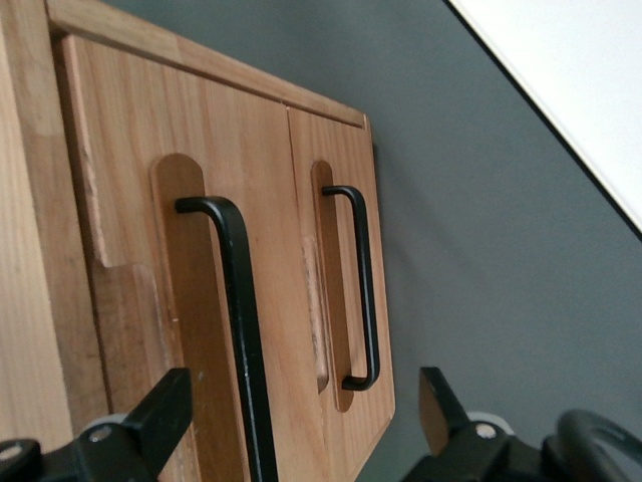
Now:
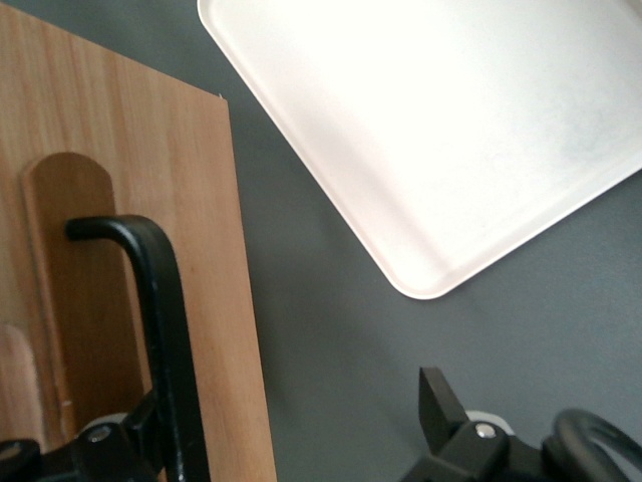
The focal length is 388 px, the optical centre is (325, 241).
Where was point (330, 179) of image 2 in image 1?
[581, 141]
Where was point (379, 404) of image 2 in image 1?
[624, 393]
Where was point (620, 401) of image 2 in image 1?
out of view
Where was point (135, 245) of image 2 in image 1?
moved
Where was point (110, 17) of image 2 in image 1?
out of view
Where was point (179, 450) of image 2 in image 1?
on the gripper
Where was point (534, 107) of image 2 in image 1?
out of view
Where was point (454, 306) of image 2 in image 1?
out of view
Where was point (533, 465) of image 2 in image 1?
on the gripper
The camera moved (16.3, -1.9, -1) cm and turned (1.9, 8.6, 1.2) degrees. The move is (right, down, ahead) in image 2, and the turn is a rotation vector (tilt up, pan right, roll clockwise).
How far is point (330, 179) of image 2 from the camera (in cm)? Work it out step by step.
Match in image 1: (581, 141)
Lens distortion: small
Corrected for the turn = (581, 141) rotated by (-1.9, -8.6, -1.2) degrees = (501, 158)
Parallax in x = 501 - 330 = 171 px
Pixels from centre = 501 - 325 = 176 px
Depth = (focal length * move right - pixels from centre * move ahead) / parallax = (388 * 16.3 - 176 * (-1)) / 171 = (6324.4 - (-176)) / 171 = 6500.4 / 171 = 38.0 cm
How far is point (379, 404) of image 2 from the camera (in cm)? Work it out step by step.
Match in image 1: (624, 393)
Lens distortion: small
Corrected for the turn = (624, 393) rotated by (-1.9, -8.6, -1.2) degrees = (546, 387)
Parallax in x = 546 - 379 = 167 px
Pixels from centre = 546 - 325 = 221 px
Depth = (focal length * move right - pixels from centre * move ahead) / parallax = (388 * 16.3 - 221 * (-1)) / 167 = (6324.4 - (-221)) / 167 = 6545.4 / 167 = 39.2 cm
